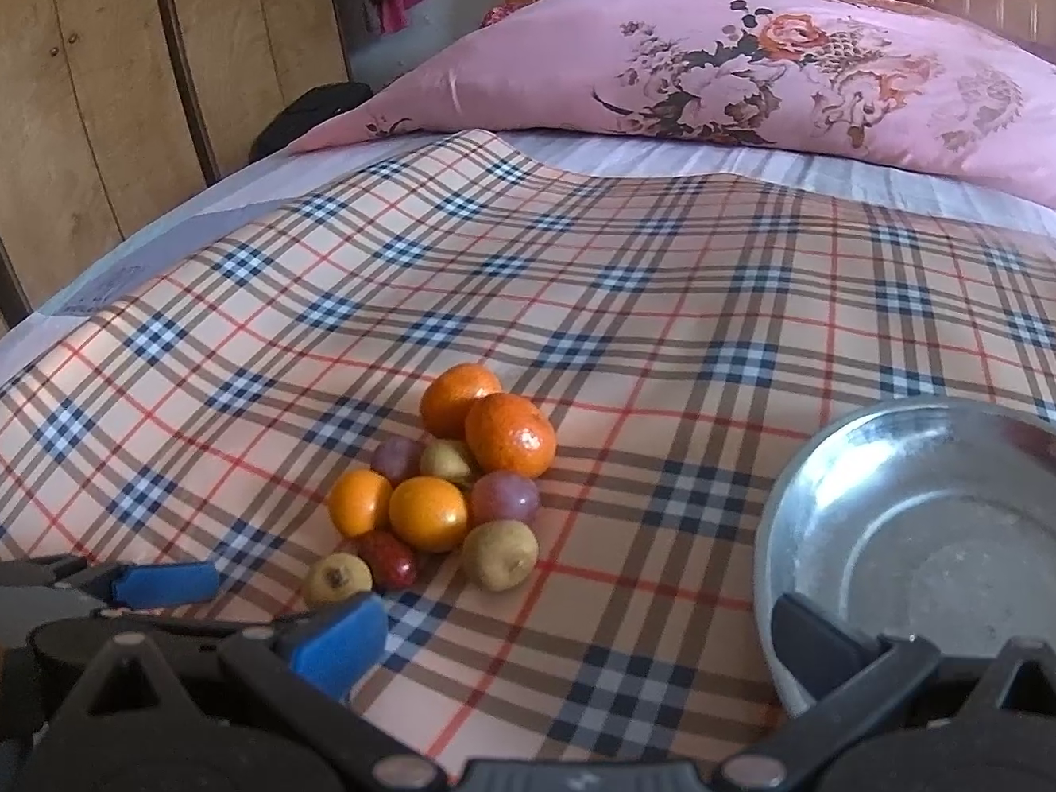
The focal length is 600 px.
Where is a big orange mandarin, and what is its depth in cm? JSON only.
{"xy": [507, 430], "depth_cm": 26.0}
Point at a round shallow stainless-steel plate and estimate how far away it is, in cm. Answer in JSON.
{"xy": [962, 524], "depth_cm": 22.5}
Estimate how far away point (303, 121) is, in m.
1.58
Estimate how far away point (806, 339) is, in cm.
32.8
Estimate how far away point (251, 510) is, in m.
0.28
